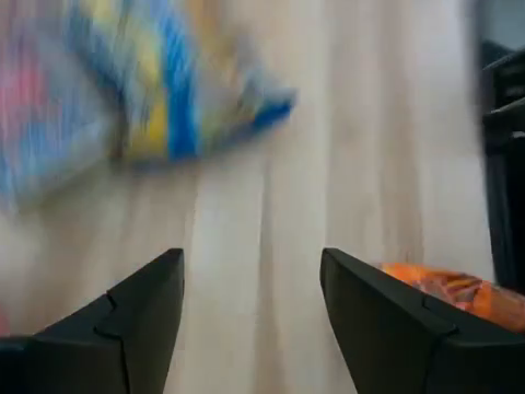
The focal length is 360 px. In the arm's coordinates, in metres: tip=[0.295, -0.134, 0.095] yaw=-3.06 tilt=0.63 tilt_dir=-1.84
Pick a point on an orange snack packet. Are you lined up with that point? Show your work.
Orange snack packet: at (493, 302)
Going straight down, the gripper lands at: (195, 273)
Gap right in the image ≈ 0.175 m
Gap up in the image ≈ -0.017 m
Image right, in the arm's axes = (cos(yaw), sin(yaw)) = (cos(-3.06), sin(-3.06)) = (-0.997, -0.082)
Image up, in the arm's axes = (-sin(yaw), cos(yaw)) = (0.082, -0.997)
Move = gap right × image right + gap up × image up = 0.175 × (-0.997, -0.082) + (-0.017) × (0.082, -0.997) = (-0.176, 0.003) m
New position = tip + move = (0.295, -0.134) + (-0.176, 0.003) = (0.119, -0.131) m
Length of the move = √((-0.176)² + 0.003²) = 0.176 m
Lined up (within 0.02 m)? 0.176 ≥ 0.02, so no
